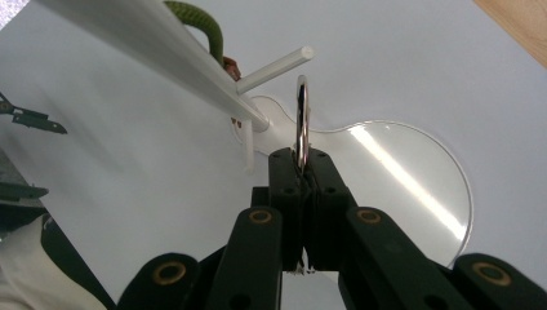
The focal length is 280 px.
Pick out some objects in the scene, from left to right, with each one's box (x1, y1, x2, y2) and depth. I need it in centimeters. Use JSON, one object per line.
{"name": "white rack stand", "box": [40, 0, 315, 132], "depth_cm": 7.8}
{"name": "green braided rope", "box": [165, 1, 224, 67], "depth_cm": 10.5}

